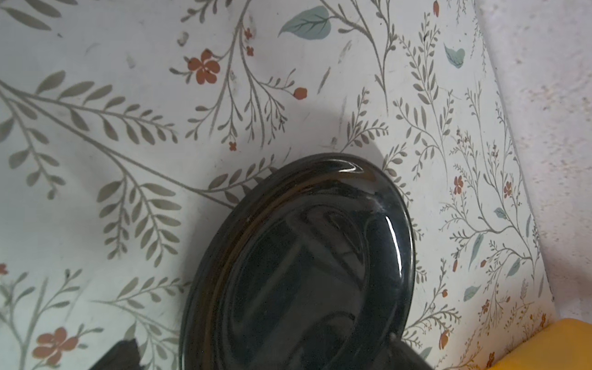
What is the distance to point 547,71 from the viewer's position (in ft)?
0.97

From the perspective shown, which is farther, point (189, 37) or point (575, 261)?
point (575, 261)

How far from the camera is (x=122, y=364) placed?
7.8 cm

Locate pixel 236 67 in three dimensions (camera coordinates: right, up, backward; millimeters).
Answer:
(-27, 48, -132)

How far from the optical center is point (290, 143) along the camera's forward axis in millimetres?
155

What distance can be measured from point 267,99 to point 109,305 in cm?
10.5

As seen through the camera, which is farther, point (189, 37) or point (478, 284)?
point (478, 284)

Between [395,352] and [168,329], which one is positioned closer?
[395,352]

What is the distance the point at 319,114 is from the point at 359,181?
0.127 ft

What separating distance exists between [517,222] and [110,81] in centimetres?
38.7

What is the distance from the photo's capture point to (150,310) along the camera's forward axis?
0.12 meters

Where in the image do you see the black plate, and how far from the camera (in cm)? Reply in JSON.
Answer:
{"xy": [299, 290], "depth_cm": 16.4}

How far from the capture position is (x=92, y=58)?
9.9 centimetres

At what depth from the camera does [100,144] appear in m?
0.10

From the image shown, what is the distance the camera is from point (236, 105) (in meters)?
0.13

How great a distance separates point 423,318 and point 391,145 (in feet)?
0.47

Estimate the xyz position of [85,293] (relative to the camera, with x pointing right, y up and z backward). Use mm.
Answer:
(-79, -38, -107)

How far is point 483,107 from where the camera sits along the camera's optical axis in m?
0.27
